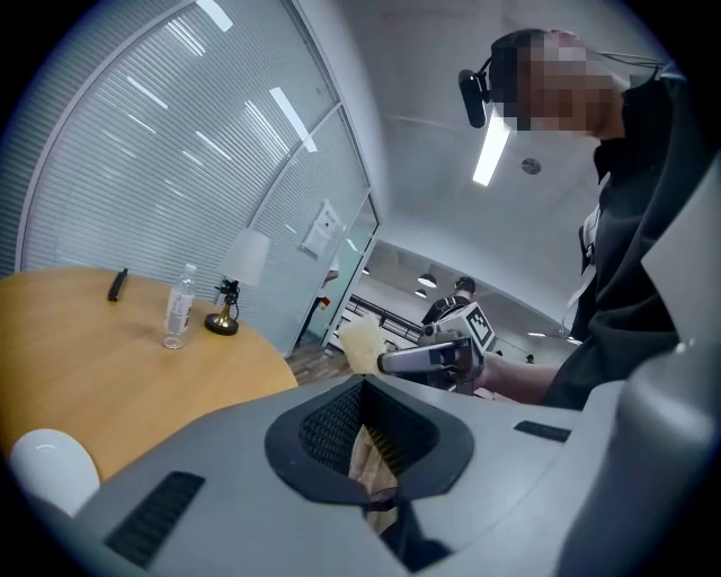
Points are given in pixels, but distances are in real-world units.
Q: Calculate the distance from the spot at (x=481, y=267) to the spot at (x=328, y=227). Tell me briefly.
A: 2.35 metres
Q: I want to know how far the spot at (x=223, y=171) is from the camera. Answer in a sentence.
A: I'd say 0.60 metres.
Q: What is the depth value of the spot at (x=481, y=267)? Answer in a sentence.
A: I'd say 2.33 metres.
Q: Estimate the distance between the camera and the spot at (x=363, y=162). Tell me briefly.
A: About 1.49 metres.
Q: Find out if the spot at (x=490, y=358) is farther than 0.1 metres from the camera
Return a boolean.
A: true
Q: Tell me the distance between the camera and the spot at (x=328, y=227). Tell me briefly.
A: Close to 1.57 metres.
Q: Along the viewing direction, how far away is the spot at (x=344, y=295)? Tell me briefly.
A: 2.70 metres, roughly.
